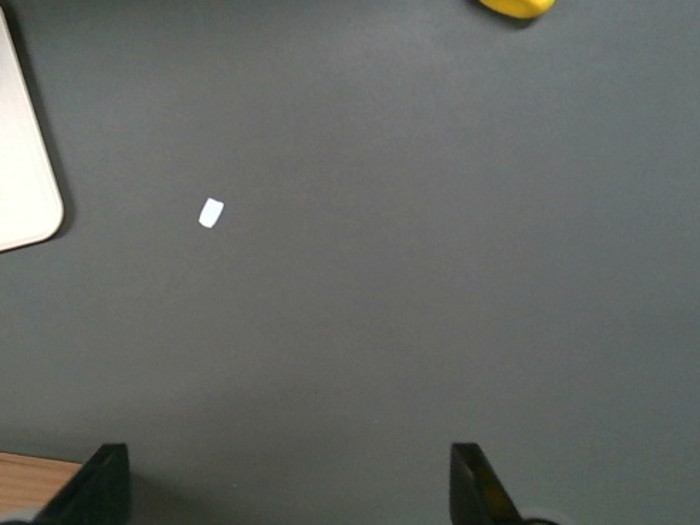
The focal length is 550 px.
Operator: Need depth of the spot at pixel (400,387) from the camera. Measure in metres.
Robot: Its depth is about 0.601 metres.
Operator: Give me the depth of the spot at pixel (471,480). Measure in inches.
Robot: Looks like 4.7 inches.
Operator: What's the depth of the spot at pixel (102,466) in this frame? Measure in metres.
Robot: The depth is 0.122 metres.
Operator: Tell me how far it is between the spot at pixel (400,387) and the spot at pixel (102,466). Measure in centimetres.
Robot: roughly 49.9 centimetres
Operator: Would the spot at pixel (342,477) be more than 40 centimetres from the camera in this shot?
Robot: Yes.
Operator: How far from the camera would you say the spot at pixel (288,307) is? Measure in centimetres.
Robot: Maybe 58.6 centimetres.
